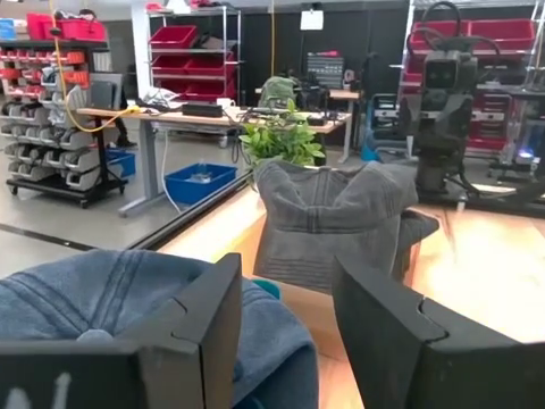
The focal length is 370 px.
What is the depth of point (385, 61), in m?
3.965
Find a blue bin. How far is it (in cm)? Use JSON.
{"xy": [187, 191], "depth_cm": 297.7}
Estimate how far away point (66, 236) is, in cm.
256.9
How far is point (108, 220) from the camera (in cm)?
284.5
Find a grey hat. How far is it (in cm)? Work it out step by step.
Location: (336, 209)
Endpoints: (264, 225), (435, 229)
Size in the image = √((435 - 264)² + (229 - 225)²) = 171 px
Physical size ≈ 18.8 cm
Depth = focal length × physical size / size in the image = 370 × 18.8 / 171 = 40.7 cm
